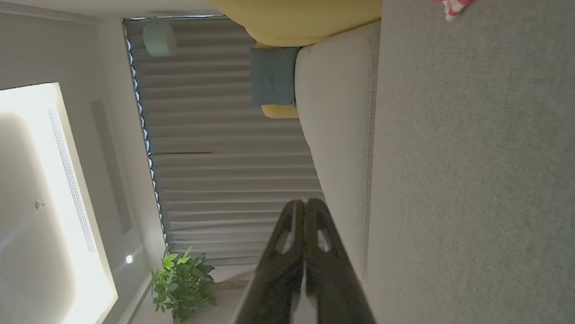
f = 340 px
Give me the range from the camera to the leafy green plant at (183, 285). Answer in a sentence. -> I'd say 3.53 m.
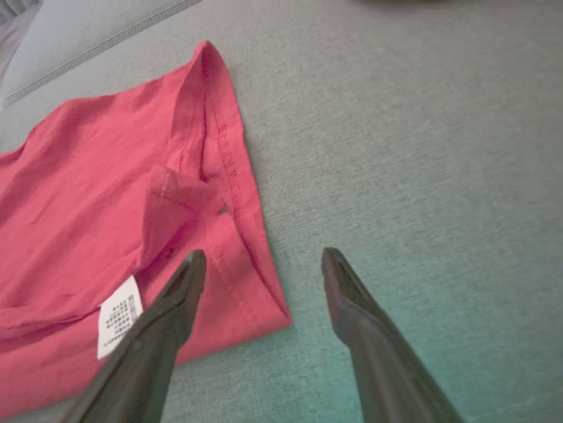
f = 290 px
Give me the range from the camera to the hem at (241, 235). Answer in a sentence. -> I'd say 0.15 m.
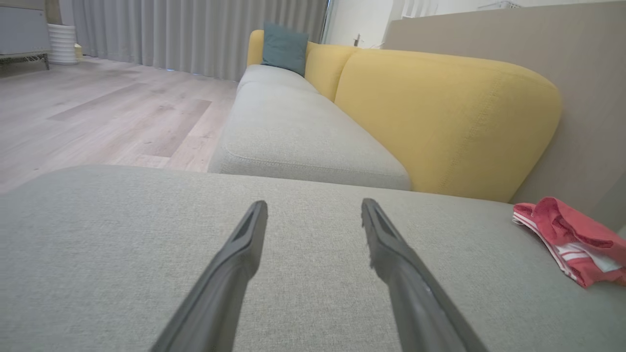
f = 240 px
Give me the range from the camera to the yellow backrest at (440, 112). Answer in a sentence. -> I'd say 0.68 m.
